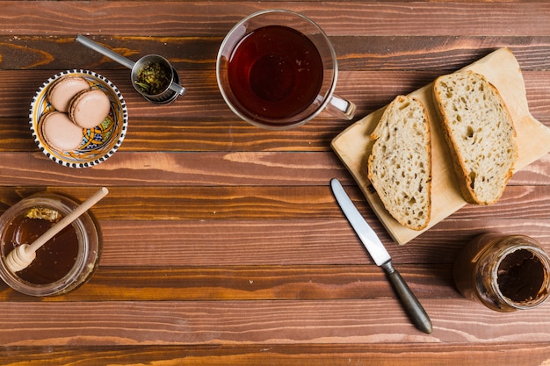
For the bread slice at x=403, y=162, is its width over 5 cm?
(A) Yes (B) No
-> A
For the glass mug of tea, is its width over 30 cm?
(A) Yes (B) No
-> B
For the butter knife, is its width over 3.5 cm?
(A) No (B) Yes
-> A
